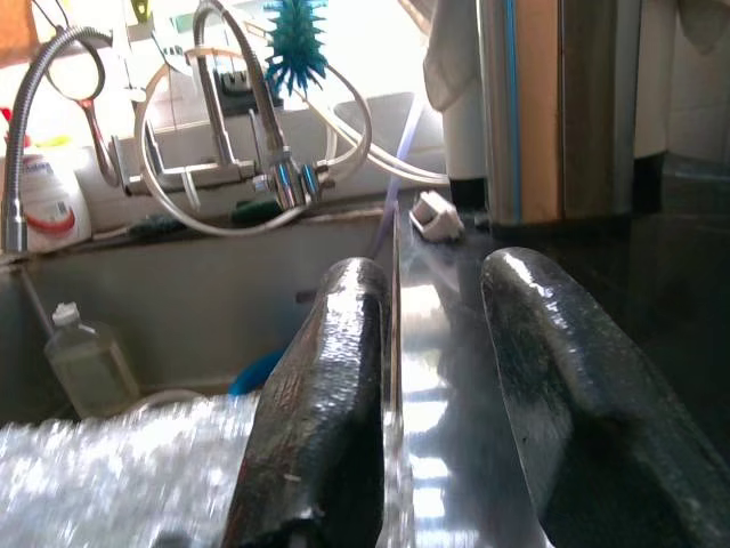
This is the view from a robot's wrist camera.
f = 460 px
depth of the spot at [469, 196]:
45.6 centimetres.
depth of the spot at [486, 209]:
41.7 centimetres.
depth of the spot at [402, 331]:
24.2 centimetres.
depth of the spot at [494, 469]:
14.4 centimetres.
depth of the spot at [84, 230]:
63.1 centimetres.
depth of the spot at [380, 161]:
50.1 centimetres.
